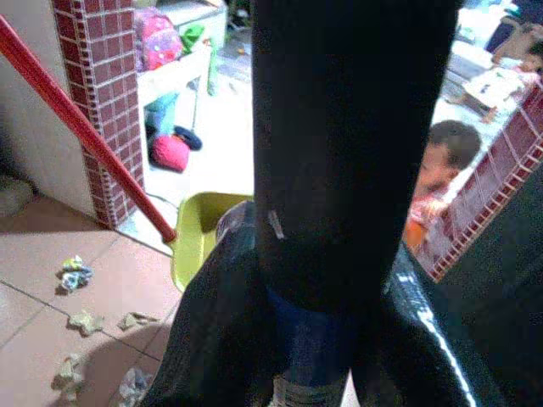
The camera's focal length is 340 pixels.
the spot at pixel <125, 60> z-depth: 31.6 in
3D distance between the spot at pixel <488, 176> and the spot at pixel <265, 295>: 28.2 in
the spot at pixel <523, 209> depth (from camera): 22.3 in
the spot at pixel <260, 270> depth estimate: 2.5 in
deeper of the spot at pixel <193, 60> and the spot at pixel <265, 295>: the spot at pixel <193, 60>
